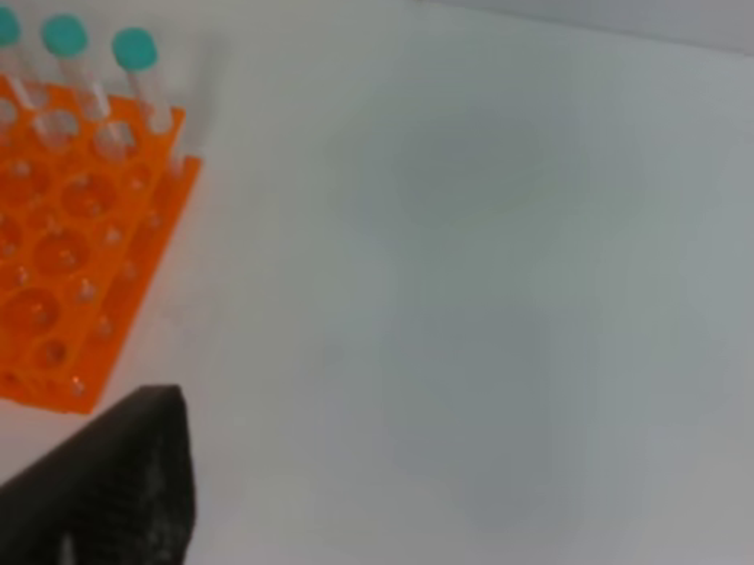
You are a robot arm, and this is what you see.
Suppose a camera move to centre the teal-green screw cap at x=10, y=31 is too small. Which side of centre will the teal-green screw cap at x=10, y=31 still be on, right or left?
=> left
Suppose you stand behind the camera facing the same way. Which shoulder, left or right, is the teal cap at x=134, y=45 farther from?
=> right
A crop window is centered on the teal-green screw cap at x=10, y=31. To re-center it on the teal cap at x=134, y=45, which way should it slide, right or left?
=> right
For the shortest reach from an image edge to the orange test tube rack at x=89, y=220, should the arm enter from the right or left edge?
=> left
